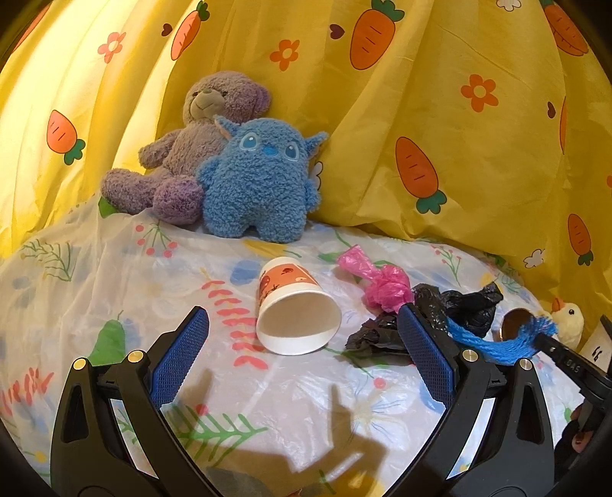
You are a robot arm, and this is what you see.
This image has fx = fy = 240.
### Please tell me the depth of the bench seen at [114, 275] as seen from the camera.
0.194 meters.

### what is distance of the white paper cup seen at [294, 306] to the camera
0.177 meters.

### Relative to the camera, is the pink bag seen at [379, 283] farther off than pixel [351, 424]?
Yes.

